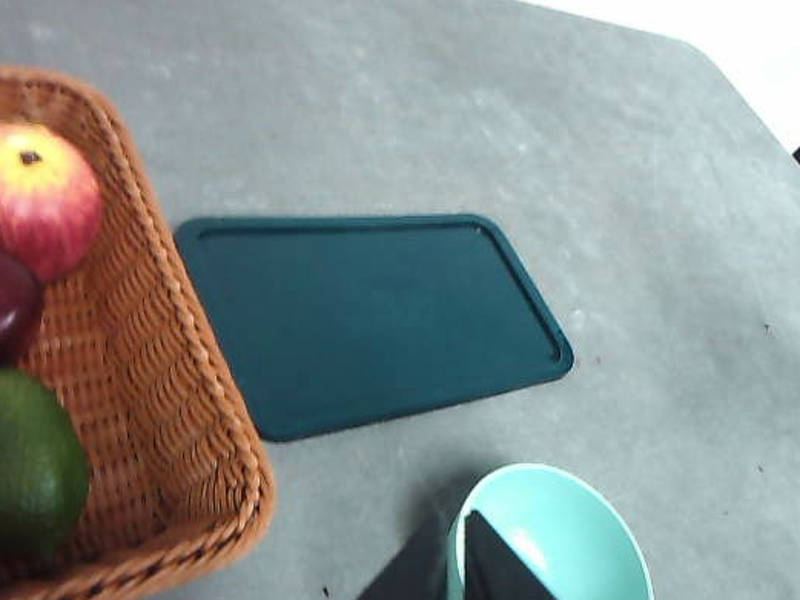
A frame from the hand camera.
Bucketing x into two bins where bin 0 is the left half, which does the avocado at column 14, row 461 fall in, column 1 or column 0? column 0
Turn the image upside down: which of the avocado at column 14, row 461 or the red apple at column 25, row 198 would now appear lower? the red apple
